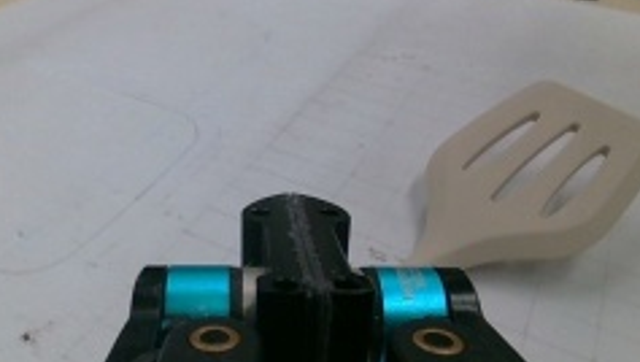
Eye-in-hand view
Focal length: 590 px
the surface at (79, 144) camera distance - 30 cm
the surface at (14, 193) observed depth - 26 cm
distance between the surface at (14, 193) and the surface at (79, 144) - 5 cm
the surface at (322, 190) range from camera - 29 cm
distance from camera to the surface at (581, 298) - 25 cm
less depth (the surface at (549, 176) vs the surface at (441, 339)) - the surface at (441, 339)
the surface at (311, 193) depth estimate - 29 cm
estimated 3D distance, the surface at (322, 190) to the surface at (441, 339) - 22 cm
